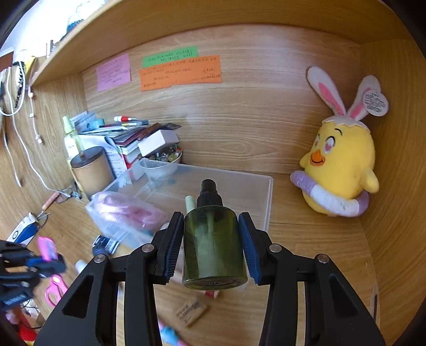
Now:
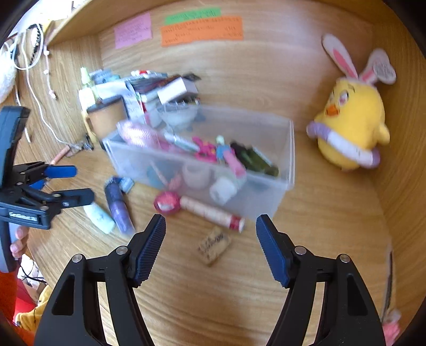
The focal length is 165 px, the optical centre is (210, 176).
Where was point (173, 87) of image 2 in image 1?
[153, 140]
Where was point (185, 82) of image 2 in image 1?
[164, 133]
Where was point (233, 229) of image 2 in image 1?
[209, 296]
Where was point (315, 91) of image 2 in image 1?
[299, 131]
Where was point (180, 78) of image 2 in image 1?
[159, 130]
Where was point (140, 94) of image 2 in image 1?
[121, 148]
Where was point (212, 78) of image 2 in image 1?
[192, 125]
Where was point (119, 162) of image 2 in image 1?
[102, 226]
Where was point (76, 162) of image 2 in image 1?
[65, 210]
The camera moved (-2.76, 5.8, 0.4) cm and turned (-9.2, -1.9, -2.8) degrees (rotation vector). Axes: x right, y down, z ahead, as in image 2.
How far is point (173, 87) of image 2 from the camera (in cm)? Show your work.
In image 1: (153, 140)
Lens distortion: too large to triangulate
Estimated depth ≈ 32.3 cm
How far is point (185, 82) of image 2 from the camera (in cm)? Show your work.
In image 1: (164, 133)
Lens distortion: too large to triangulate
Estimated depth ≈ 32.2 cm
